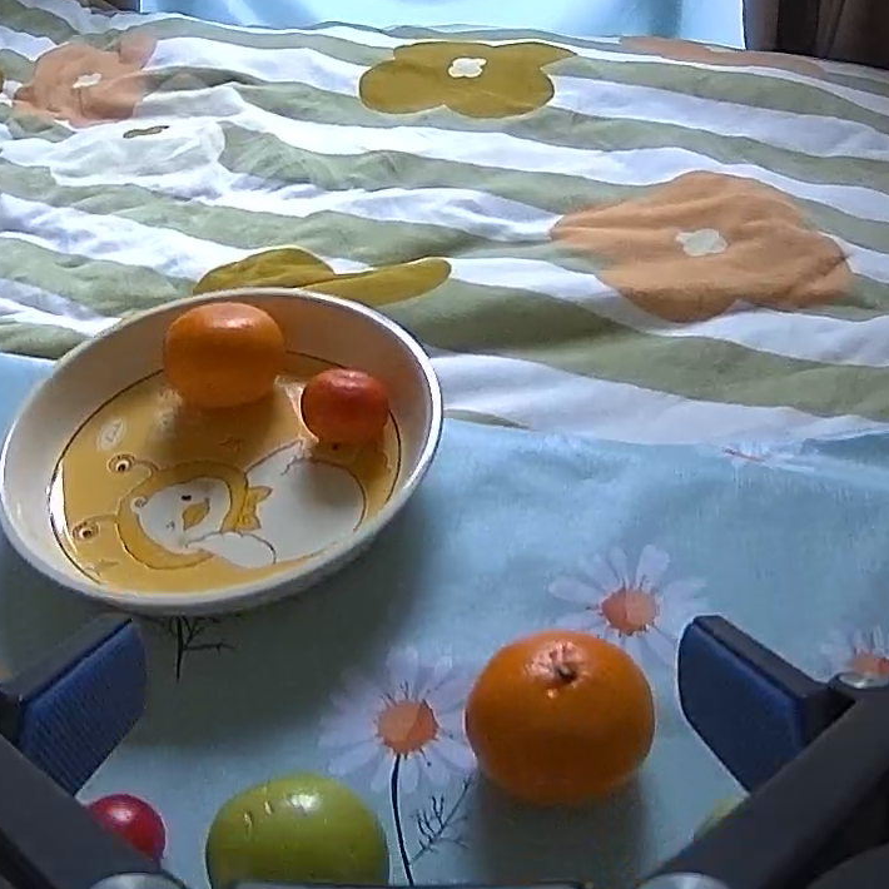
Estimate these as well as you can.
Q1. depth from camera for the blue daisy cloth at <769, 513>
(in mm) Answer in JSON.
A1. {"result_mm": 380}

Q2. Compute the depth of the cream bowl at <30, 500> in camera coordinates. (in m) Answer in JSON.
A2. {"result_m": 0.394}

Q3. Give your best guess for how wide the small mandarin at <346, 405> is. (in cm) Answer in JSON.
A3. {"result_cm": 4.0}

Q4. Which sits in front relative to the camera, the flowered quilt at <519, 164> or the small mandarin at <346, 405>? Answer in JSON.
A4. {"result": "small mandarin"}

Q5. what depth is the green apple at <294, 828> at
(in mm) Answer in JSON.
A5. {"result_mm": 244}

